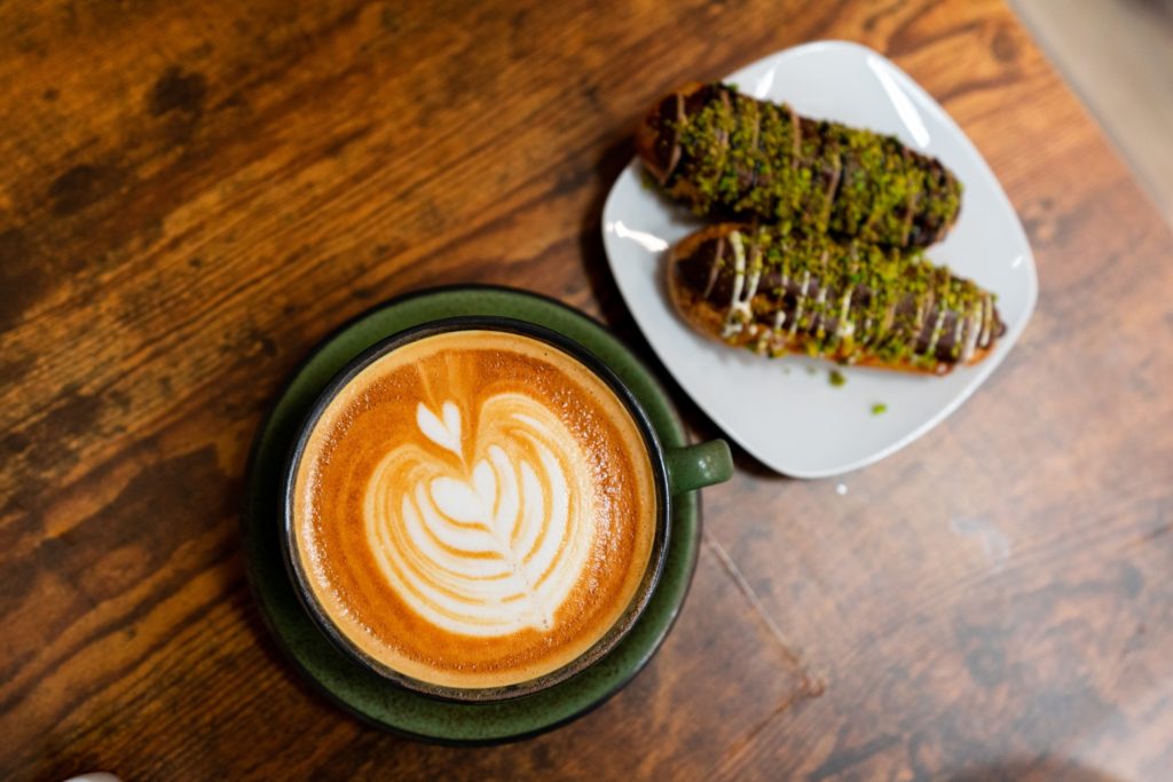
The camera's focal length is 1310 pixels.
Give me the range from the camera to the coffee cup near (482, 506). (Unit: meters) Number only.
0.387
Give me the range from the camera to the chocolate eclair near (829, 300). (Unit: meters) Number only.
0.455
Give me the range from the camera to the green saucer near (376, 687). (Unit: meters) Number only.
0.408
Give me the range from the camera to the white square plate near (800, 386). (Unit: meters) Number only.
0.472
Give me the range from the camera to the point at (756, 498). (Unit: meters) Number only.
0.475
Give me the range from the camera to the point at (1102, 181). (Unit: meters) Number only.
0.505
